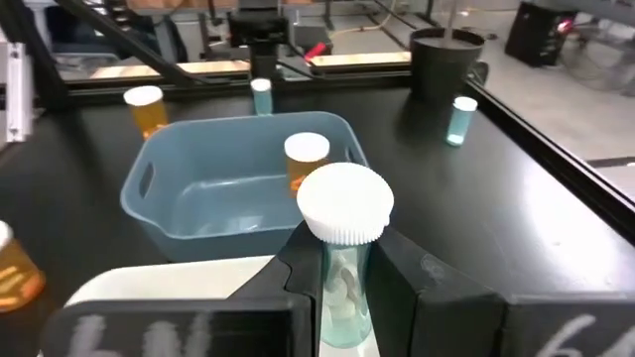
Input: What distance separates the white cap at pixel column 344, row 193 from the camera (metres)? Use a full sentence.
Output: From where the picture was taken, the white cap at pixel column 344, row 193 is about 0.085 metres away.
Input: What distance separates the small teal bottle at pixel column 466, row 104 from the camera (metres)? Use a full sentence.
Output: From where the picture was taken, the small teal bottle at pixel column 466, row 104 is about 0.415 metres away.
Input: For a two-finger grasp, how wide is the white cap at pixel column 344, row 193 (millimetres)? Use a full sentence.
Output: A grasp on the white cap at pixel column 344, row 193 requires a jaw opening of about 24 millimetres.
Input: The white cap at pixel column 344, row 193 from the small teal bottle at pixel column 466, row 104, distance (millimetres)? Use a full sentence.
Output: The segment joining the white cap at pixel column 344, row 193 and the small teal bottle at pixel column 466, row 104 has a length of 392 millimetres.
